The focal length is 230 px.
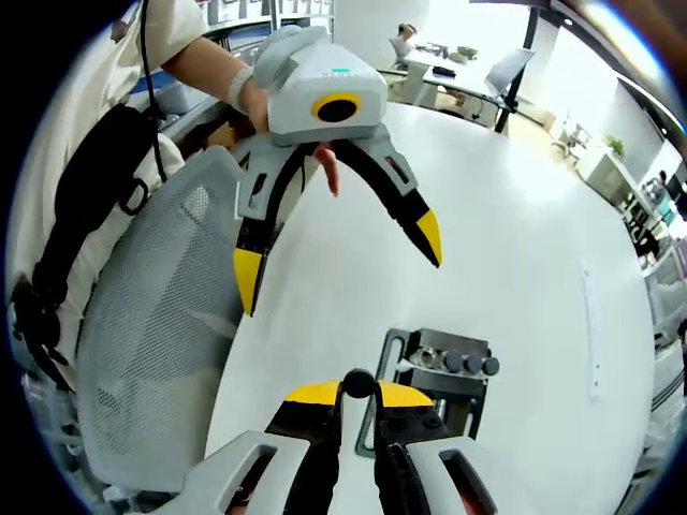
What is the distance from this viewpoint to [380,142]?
16.1 cm

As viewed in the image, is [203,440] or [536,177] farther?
[536,177]

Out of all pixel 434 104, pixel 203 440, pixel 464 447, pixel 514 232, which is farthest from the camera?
pixel 434 104

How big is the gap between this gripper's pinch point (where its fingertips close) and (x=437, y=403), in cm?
12.1

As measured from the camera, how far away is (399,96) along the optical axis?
2.304 m

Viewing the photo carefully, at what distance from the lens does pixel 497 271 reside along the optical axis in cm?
29.6

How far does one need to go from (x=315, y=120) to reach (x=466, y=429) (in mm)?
328

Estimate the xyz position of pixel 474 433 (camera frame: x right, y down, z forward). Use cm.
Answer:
(14.3, 19.0, 19.1)

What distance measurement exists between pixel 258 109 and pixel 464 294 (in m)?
0.319

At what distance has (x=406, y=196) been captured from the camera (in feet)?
0.563

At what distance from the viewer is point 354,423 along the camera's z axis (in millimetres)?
209

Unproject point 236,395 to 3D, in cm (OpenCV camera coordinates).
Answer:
(-13.9, 14.5, 21.7)

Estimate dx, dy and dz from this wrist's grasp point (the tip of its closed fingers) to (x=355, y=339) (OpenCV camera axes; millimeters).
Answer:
(-2, 14, 128)

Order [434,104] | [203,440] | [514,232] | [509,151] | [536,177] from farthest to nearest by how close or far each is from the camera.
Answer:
[434,104] > [509,151] > [536,177] > [514,232] > [203,440]

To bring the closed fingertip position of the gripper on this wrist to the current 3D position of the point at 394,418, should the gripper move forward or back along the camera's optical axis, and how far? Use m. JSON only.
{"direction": "back", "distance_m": 0.053}

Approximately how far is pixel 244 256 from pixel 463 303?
25.9 cm

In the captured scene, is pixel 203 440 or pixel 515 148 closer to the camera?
pixel 203 440

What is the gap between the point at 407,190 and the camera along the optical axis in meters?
0.170

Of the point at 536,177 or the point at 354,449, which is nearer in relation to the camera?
the point at 354,449

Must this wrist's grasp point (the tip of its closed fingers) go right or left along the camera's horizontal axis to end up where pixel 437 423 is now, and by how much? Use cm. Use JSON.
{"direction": "right", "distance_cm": 2.6}

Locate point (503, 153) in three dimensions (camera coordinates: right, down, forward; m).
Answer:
(0.412, -0.328, 0.464)

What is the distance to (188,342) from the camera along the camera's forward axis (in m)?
0.234

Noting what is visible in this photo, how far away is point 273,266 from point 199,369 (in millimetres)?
184

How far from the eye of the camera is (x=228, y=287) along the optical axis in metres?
0.291

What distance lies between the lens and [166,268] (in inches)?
8.24

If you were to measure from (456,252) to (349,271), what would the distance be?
15.9 cm

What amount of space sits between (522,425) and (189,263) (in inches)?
19.44
